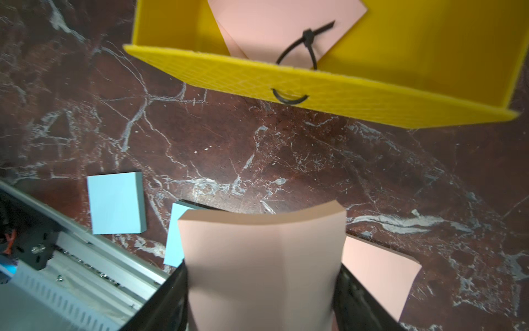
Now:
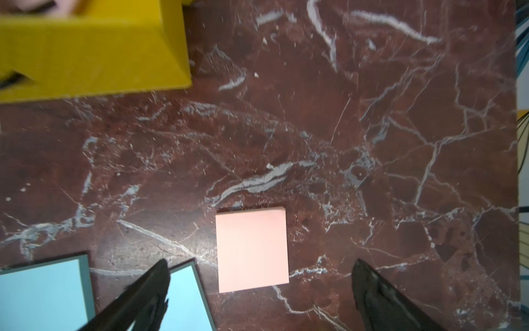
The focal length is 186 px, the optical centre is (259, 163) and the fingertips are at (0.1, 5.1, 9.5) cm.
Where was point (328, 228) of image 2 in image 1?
[457, 303]
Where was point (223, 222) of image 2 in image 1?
[351, 245]
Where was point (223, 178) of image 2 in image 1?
[362, 204]
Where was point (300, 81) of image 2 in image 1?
[492, 136]
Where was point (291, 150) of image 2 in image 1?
[447, 206]
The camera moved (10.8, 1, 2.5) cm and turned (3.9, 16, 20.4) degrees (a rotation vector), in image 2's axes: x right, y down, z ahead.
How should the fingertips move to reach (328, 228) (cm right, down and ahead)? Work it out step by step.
Same point in image 1: (457, 303)
Lens distortion: small
With the camera's turn undone = (457, 303) rotated by (-3.9, -16, -20.4) degrees = (403, 232)
Parallax in x = 403 − 328 = 75 px
Pixels from centre = 403 − 259 = 144 px
Depth = (focal length × move right − pixels from centre × move ahead) / parallax = (186 × 10.8 − 144 × 2.5) / 75 = (2008.8 − 360) / 75 = 1648.8 / 75 = 22.0 cm
Right of the camera ≈ 8.1 cm
Down from the camera ≈ 7.2 cm
From the fingertips = (right, down, depth) − fingertips = (8.1, 7.2, 22.0) − (0.1, 5.1, 9.5) = (8.0, 2.1, 12.5) cm
Would closing now pinch that exact spot? no
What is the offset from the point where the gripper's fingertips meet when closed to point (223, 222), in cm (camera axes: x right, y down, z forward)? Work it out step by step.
Same point in image 1: (351, 245)
Lens distortion: small
With the camera's turn undone = (351, 245) rotated by (-3.9, -16, -20.4) degrees = (317, 225)
Parallax in x = 317 − 223 = 94 px
Pixels from centre = 317 − 259 = 58 px
Depth = (focal length × move right − pixels from centre × move ahead) / parallax = (186 × 10.8 − 58 × 2.5) / 94 = (2008.8 − 145) / 94 = 1863.8 / 94 = 19.8 cm
Right of the camera ≈ -3.9 cm
Down from the camera ≈ 5.9 cm
From the fingertips = (right, down, depth) − fingertips = (-3.9, 5.9, 19.8) − (0.1, 5.1, 9.5) = (-4.0, 0.8, 10.3) cm
Would closing now pinch that exact spot? no
